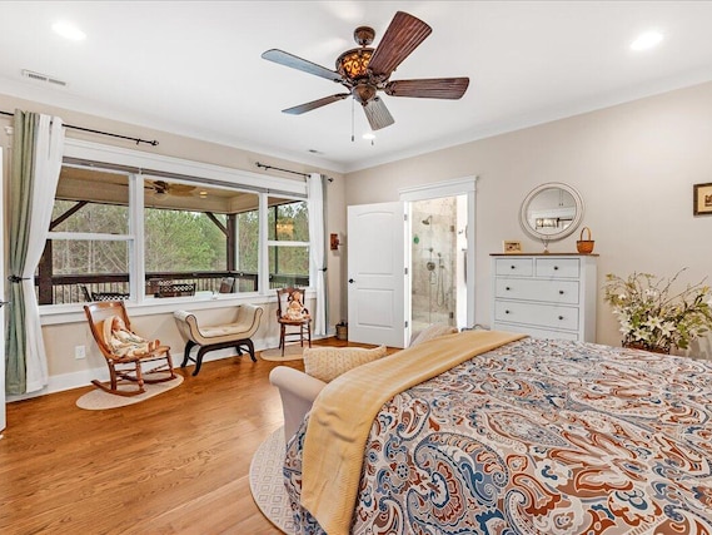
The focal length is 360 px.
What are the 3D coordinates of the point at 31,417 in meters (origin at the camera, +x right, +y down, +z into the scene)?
(-2.45, 1.14, 2.74)

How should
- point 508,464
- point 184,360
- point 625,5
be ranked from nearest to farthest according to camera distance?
1. point 508,464
2. point 625,5
3. point 184,360

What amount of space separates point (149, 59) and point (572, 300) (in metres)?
3.91

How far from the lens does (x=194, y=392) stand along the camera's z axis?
3244mm

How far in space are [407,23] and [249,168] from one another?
11.0 ft

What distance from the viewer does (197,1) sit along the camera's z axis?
207 cm

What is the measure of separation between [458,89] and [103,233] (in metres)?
3.55

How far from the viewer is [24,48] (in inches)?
99.9

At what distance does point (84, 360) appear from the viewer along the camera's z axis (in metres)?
3.43

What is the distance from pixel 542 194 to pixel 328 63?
2486 mm

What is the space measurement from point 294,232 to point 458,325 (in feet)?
9.85

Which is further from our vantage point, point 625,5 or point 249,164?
point 249,164

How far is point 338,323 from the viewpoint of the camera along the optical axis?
5.59 meters

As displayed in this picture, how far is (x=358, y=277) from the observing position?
5242 millimetres

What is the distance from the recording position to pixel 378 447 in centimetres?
109

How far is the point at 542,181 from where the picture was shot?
3695 millimetres

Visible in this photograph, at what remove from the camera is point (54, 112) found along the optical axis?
326 cm

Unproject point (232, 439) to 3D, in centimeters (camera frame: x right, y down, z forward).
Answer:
(-83, 115, 241)

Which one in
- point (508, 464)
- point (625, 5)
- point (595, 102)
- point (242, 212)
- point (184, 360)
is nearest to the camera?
point (508, 464)

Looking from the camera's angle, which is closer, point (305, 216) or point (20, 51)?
point (20, 51)

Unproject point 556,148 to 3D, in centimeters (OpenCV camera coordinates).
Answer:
(202, -119, 359)

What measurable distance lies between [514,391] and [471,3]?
83.5 inches

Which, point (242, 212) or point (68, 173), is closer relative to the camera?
point (68, 173)
